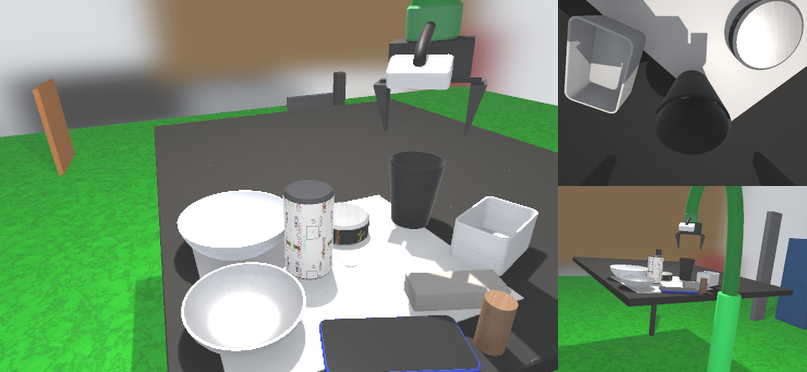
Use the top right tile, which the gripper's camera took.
The gripper must shift which way to line up with the can, left or right? To grasp the can, the jaws have to slide right.
The can: does the gripper go up or down in its camera picture to point straight at it? In the camera picture, the jaws need to travel toward the can by going up.
